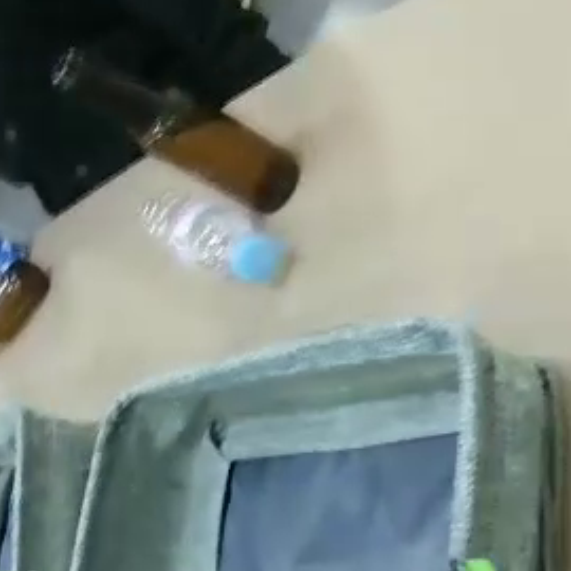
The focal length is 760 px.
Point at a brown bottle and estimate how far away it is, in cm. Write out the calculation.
Pixel: (182, 134)
Opposite edges: (160, 157), (191, 99)
Apparent size = √((191 - 160)² + (157 - 99)²) = 66 px
Physical size ≈ 4.7 cm
Distance from the camera = focal length × physical size / apparent size = 760 × 4.7 / 66 = 54.1 cm
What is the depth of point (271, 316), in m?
0.535
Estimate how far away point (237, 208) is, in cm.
61.4
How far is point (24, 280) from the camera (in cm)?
90.1
